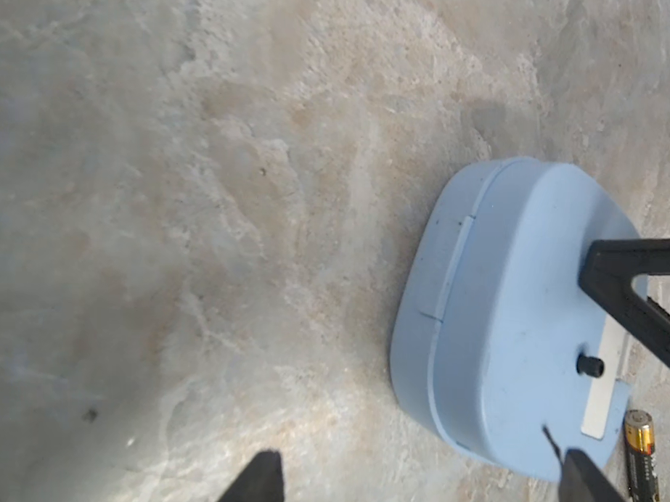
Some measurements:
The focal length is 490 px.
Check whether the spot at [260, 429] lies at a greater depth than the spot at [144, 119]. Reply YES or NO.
YES
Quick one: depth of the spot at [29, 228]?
10.7 cm
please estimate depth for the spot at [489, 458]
13.4 cm
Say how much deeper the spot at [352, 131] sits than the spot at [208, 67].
2.2 cm
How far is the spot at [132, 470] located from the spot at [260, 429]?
2.9 cm
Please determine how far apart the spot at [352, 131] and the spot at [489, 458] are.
9.3 cm
